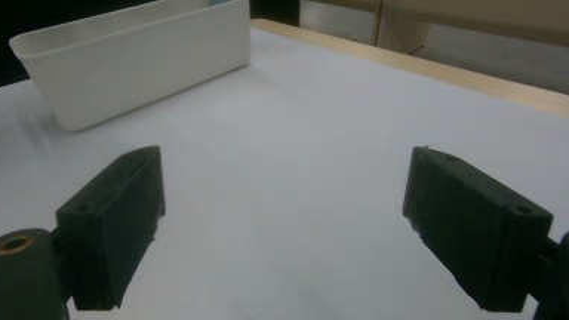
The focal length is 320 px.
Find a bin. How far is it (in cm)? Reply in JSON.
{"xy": [135, 54], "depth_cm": 35.7}
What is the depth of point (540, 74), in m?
1.732
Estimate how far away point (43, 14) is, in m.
0.589
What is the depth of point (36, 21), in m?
0.587
